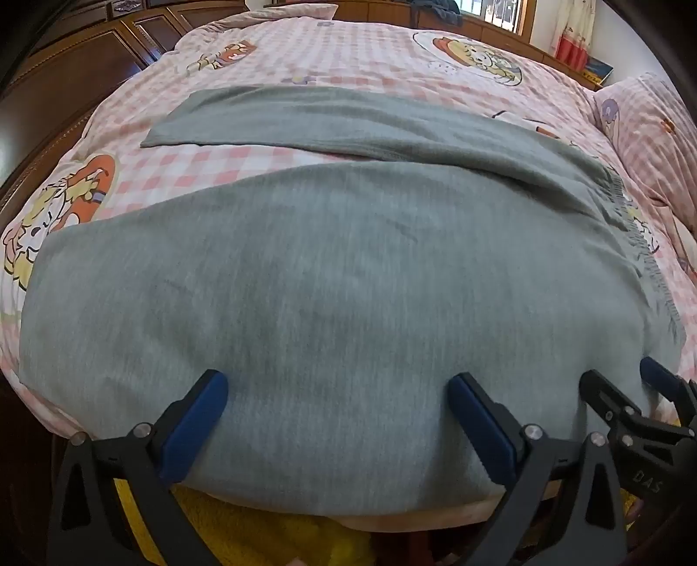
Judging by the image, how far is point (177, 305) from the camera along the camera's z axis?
106 millimetres

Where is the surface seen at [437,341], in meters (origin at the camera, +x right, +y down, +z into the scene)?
(0.040, 0.017, 0.101)

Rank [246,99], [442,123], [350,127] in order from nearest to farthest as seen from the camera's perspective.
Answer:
[350,127]
[442,123]
[246,99]

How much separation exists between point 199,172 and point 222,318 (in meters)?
0.132

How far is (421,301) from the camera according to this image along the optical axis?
0.108m

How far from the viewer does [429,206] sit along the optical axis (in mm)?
142

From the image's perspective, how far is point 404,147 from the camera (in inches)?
6.29

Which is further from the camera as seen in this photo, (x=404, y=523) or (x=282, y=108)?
(x=282, y=108)

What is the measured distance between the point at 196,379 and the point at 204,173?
0.147 meters

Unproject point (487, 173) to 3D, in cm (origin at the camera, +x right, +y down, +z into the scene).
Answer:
(10.9, -9.1, 15.7)

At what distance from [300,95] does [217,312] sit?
295 mm

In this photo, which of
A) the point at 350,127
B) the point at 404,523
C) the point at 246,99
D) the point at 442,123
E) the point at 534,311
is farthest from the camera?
the point at 246,99

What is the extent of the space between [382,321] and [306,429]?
0.050m

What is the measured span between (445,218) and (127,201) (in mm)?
228

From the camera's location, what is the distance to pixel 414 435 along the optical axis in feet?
0.279

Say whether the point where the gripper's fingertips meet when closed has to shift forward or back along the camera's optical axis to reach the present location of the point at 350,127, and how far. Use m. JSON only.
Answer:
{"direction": "forward", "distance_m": 0.065}

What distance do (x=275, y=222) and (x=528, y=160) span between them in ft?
0.843

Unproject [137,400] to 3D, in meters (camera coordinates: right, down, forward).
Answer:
(-0.085, 0.044, 0.084)

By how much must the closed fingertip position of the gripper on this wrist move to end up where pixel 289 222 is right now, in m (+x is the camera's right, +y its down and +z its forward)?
(-0.024, -0.073, 0.001)

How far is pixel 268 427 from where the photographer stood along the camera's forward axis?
0.087m

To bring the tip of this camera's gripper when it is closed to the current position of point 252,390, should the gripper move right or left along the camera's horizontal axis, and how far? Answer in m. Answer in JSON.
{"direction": "left", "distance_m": 0.031}

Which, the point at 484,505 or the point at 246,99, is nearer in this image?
the point at 484,505

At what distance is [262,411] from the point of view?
9.0cm

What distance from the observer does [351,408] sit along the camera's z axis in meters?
0.088

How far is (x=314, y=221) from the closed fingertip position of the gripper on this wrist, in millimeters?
75

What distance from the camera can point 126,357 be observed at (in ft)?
0.300
